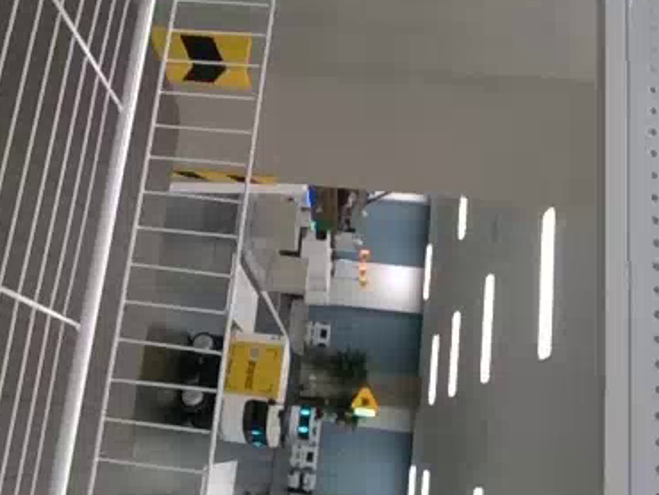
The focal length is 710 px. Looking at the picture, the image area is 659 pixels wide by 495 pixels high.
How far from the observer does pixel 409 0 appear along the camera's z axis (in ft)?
5.575

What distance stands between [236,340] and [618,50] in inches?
172.89

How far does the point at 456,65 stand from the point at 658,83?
3.837 feet

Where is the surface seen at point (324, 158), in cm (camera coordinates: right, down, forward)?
(-2.0, -27.2, 215.7)

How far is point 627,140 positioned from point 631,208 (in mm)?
50

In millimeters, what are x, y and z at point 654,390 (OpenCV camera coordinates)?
(203, 90, 461)

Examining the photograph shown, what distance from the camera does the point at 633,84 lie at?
1.696ft

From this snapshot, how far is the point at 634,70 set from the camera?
1.706ft

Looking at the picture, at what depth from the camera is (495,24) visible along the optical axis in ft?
5.483

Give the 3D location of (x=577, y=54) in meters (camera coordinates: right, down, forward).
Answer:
(0.552, -0.434, 1.640)

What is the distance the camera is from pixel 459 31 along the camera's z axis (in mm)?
1669

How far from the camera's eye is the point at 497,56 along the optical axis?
1647mm

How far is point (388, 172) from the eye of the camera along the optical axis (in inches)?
87.42

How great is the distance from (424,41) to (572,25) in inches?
13.12

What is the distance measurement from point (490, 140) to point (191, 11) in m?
0.850

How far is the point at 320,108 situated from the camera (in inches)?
72.45

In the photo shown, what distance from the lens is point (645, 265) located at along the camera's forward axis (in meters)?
0.482
